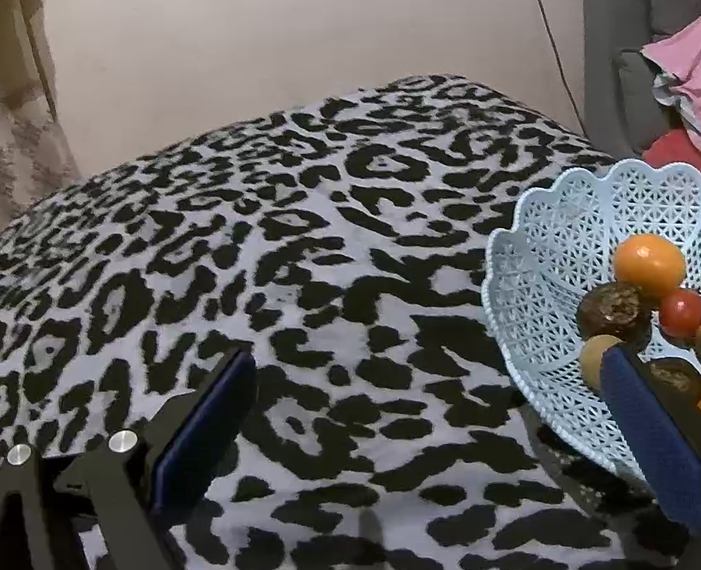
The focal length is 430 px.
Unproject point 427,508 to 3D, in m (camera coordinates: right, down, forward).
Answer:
(0.029, 0.098, 0.167)

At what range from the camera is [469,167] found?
1.128 ft

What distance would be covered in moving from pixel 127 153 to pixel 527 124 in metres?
1.188

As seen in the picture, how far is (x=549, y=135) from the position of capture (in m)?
0.363

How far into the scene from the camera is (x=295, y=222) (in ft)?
1.087

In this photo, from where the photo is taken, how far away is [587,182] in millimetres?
226

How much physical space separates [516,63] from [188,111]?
1007mm

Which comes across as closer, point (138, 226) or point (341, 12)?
point (138, 226)

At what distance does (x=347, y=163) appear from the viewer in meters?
0.389

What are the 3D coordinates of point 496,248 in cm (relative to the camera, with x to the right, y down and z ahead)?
(7.0, -1.7, 19.6)

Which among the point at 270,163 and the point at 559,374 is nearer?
the point at 559,374

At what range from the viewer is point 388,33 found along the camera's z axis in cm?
104.4

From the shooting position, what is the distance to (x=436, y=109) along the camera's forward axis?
17.54 inches

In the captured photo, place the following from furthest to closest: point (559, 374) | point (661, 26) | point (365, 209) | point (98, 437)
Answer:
1. point (661, 26)
2. point (365, 209)
3. point (98, 437)
4. point (559, 374)

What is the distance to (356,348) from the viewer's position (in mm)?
238

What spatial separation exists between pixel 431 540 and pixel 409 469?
35mm

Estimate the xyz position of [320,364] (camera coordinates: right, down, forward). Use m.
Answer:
(-0.017, 0.044, 0.236)

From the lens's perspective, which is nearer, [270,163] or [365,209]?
[365,209]

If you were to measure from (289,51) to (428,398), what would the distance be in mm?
1107

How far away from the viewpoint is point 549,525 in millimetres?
146

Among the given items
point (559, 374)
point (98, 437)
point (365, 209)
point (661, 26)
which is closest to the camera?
point (559, 374)

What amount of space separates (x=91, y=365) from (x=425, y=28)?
3.826 ft

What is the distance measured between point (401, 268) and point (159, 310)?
17.9 centimetres
